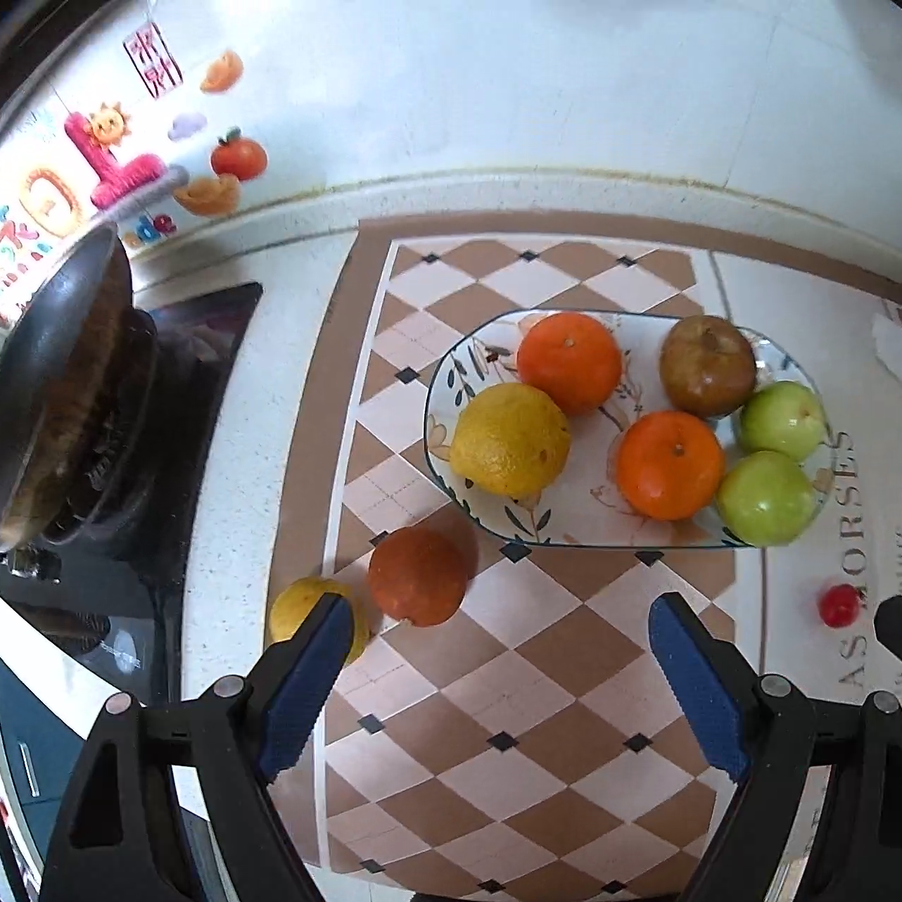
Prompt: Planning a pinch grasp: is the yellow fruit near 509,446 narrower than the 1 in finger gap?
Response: No.

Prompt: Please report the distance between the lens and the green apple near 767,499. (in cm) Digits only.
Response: 19.6

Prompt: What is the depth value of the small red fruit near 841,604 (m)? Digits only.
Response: 0.211

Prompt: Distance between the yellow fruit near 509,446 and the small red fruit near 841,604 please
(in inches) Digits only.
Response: 9.6

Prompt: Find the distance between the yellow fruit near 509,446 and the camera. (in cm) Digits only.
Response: 21.3

